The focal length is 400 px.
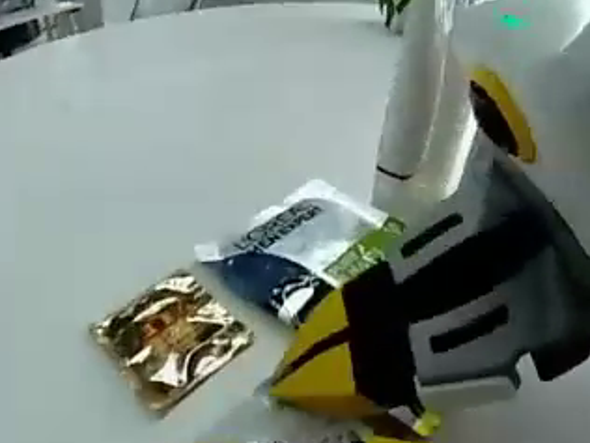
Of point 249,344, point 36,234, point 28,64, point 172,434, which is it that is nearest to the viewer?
point 172,434

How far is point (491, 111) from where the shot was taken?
3.24 inches

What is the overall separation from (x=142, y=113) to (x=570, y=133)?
16.10 inches

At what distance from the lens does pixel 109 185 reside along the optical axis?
0.28 meters

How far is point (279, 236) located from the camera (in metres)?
0.24

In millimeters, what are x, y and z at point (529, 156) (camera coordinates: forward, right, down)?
(79, 54, -16)

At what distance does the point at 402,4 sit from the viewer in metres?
0.88

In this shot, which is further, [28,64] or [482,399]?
[28,64]

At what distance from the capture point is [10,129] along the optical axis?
37.4 cm

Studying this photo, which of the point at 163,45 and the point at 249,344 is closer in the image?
the point at 249,344

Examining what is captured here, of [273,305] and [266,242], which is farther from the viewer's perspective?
[266,242]

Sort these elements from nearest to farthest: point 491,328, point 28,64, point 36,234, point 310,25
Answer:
point 491,328 < point 36,234 < point 28,64 < point 310,25

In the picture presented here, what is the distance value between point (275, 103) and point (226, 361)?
322 millimetres

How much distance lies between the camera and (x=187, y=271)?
0.22 metres

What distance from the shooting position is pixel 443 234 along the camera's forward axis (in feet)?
0.46

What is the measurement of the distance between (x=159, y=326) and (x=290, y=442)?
0.09 metres

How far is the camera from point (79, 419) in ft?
0.46

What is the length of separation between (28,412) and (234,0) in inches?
141.15

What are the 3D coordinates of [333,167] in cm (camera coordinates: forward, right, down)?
(32.3, 3.1, -4.5)

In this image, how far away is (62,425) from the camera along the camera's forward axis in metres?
0.14

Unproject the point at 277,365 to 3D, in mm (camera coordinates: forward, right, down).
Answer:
(164, -8, 62)

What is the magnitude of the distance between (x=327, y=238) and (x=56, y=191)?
21.6 cm

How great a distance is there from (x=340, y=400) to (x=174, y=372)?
0.263ft
